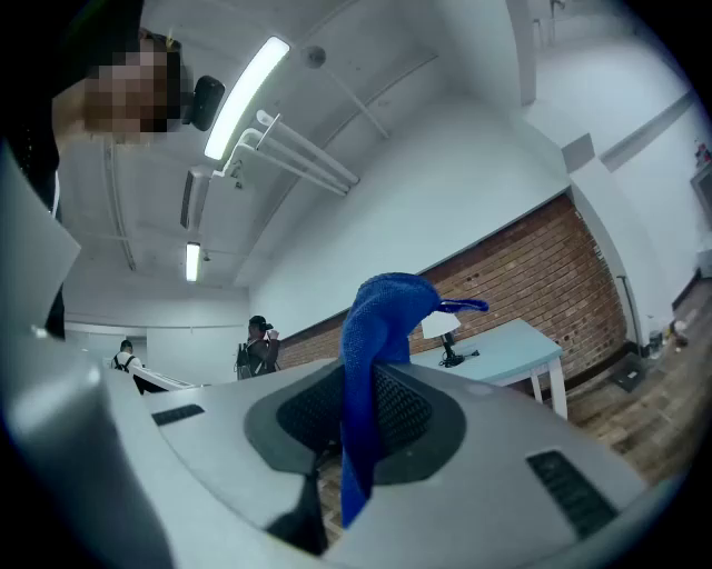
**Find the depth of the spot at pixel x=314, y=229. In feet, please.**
8.0 feet

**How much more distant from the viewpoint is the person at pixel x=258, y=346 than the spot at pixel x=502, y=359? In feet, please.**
3.2 feet

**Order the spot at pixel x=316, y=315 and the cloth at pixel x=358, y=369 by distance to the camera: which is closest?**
the cloth at pixel x=358, y=369

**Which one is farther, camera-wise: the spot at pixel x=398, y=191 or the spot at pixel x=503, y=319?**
the spot at pixel x=398, y=191

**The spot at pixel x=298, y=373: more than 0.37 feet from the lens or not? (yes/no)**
no

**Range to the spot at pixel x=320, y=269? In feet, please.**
7.4 feet

